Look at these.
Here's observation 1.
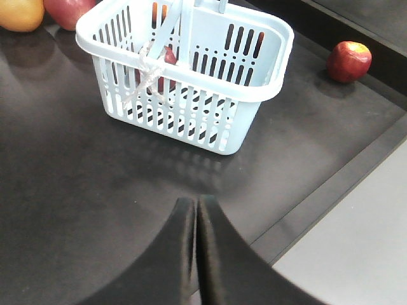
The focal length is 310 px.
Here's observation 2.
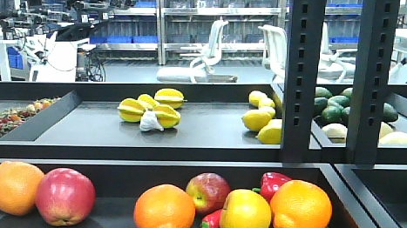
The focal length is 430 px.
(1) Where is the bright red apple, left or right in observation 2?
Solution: left
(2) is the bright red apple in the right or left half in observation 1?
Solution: right
